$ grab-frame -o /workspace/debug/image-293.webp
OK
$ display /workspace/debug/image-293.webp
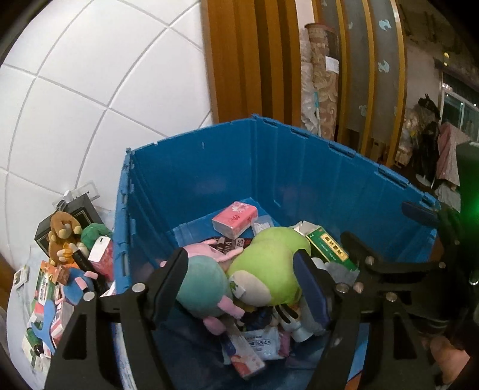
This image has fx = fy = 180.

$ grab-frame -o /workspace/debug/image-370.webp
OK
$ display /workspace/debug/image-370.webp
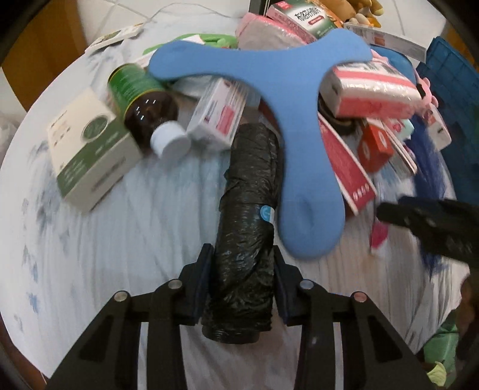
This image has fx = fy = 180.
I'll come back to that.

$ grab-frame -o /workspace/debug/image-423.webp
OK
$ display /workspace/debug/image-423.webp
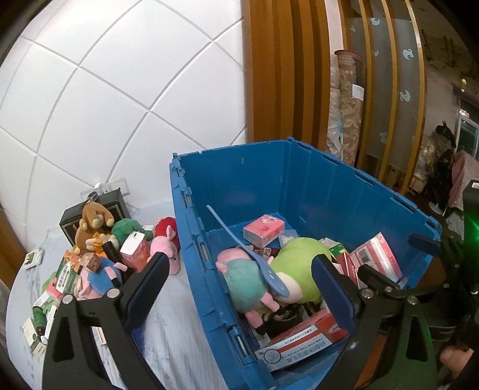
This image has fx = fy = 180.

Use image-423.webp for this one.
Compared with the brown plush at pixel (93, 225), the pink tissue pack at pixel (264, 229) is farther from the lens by 16.9 cm.
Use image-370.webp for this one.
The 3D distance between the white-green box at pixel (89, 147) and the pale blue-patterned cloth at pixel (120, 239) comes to 7.9 cm.
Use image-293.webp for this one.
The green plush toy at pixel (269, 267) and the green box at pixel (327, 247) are 18.0 cm apart.
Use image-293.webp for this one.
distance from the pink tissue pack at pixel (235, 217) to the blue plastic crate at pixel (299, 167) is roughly 23.0 cm
